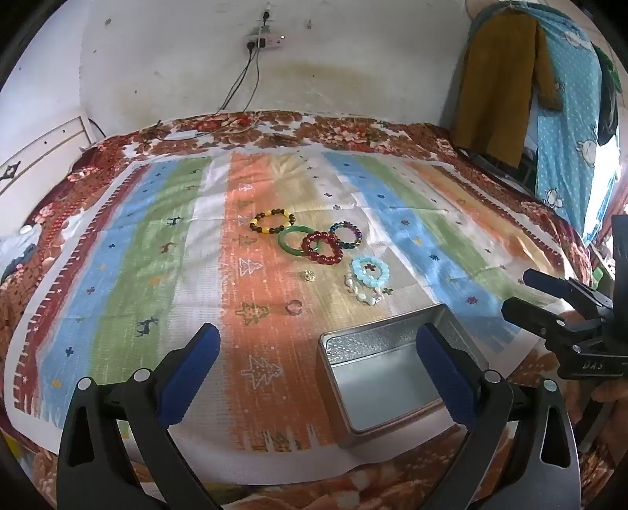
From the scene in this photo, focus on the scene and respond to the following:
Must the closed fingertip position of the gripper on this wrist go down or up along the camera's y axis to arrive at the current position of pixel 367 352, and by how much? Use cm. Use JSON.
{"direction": "down", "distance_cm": 6.4}

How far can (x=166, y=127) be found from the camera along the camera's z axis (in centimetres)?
82.8

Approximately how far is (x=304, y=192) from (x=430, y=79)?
1.224 metres

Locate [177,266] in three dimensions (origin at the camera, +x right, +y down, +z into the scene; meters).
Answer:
(-0.216, 0.012, 0.325)

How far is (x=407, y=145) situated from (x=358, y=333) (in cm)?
110.6

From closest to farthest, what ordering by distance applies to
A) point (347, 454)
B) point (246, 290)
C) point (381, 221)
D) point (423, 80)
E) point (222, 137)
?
1. point (347, 454)
2. point (246, 290)
3. point (381, 221)
4. point (222, 137)
5. point (423, 80)

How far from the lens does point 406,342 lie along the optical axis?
253 millimetres

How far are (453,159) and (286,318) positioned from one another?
1193 millimetres

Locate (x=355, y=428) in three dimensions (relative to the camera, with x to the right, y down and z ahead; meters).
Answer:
(0.025, 0.118, 0.137)

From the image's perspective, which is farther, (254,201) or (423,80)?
(423,80)

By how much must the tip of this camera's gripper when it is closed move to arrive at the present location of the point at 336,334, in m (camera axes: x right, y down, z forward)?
(0.016, 0.030, 0.071)

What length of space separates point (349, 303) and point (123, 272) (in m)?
0.359

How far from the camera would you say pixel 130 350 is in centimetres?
20.7

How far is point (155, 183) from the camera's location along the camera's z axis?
1.745 feet

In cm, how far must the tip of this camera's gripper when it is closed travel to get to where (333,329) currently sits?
16.0

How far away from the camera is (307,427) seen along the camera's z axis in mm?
188

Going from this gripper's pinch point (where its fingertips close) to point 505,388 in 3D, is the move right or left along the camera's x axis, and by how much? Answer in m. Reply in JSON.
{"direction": "right", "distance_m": 0.062}

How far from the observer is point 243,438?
167 millimetres

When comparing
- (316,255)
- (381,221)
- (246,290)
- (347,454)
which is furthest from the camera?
(381,221)

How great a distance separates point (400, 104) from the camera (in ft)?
3.629

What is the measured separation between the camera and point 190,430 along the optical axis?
0.524 feet

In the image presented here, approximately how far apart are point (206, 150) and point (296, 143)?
0.345m

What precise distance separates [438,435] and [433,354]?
17.4cm

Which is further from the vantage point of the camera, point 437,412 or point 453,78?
point 453,78

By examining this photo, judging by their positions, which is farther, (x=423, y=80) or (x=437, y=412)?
(x=423, y=80)

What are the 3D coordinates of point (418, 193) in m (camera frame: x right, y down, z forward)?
(0.296, -0.194, 0.654)

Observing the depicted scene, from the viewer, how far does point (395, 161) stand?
0.870 m
